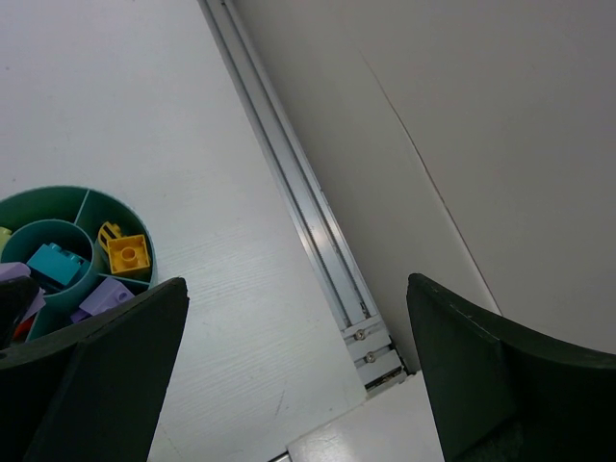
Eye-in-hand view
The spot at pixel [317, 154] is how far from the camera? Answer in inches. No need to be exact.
22 in.

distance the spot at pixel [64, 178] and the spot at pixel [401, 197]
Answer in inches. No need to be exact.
15 in.

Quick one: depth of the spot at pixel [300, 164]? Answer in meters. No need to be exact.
0.55 m.

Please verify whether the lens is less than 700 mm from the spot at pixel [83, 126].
Yes.

